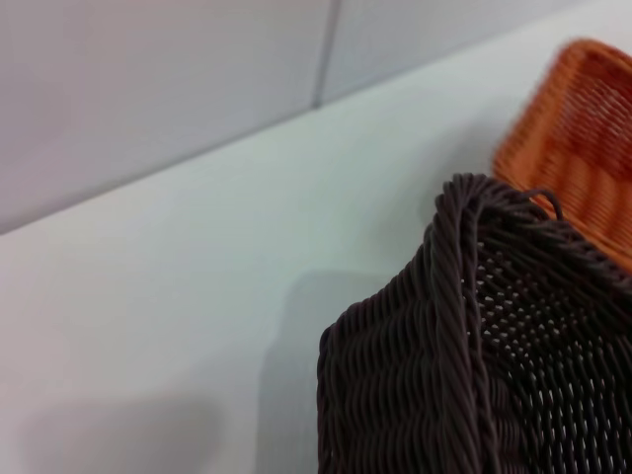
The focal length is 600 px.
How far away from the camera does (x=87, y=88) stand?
1.188ft

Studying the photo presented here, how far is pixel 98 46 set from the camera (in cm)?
34.4

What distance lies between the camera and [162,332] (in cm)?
38.9

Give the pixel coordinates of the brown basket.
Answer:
[444, 375]

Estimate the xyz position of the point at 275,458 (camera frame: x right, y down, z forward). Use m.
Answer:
(-0.020, 0.127, 0.349)

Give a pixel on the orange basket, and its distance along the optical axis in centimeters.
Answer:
(583, 148), 52.5 centimeters

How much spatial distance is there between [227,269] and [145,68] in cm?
14.2

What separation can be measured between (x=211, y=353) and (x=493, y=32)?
433 mm

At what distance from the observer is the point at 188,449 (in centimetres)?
35.0

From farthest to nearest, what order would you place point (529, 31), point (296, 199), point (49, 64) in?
point (529, 31) → point (296, 199) → point (49, 64)

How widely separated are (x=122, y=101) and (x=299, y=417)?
227 mm

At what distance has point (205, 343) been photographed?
38.7cm

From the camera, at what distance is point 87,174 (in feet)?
1.376

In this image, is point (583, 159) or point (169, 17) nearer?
point (169, 17)

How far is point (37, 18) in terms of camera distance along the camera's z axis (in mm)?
309

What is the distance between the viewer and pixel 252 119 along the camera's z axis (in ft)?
1.572

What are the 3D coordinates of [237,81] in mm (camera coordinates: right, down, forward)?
(-52, -114, 435)

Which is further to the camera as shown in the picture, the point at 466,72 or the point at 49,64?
the point at 466,72

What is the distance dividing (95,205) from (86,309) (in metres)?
0.084
